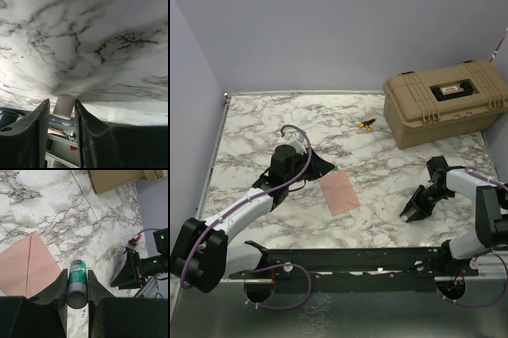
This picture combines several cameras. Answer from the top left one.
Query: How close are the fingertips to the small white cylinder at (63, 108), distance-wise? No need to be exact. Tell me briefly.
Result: 1 centimeter, roughly.
